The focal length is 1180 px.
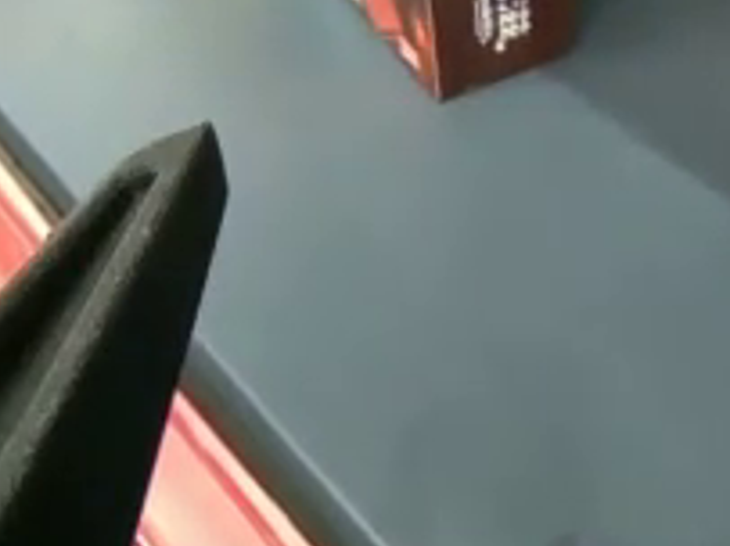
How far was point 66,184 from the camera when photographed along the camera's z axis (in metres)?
0.324

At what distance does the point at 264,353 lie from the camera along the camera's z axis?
275mm

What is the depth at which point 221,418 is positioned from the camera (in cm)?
26.2

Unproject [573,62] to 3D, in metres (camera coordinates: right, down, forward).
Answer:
(0.060, -0.060, 0.330)

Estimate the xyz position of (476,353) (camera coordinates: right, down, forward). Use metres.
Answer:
(0.026, 0.018, 0.266)

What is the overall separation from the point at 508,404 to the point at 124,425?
162 millimetres

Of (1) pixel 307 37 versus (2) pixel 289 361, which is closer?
(2) pixel 289 361

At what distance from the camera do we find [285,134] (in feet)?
1.070

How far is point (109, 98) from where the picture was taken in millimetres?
347

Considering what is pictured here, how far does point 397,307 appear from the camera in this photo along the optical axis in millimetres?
278

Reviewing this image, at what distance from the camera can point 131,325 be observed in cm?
10.4

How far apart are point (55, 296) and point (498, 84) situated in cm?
24.0

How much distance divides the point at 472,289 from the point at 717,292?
0.058 metres

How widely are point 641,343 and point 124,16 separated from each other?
0.654ft

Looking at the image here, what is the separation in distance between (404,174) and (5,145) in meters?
0.114

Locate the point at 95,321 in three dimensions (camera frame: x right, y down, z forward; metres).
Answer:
(-0.020, 0.004, 0.098)

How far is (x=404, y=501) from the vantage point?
0.242 metres

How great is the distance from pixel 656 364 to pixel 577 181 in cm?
6.2

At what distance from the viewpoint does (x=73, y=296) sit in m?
0.104
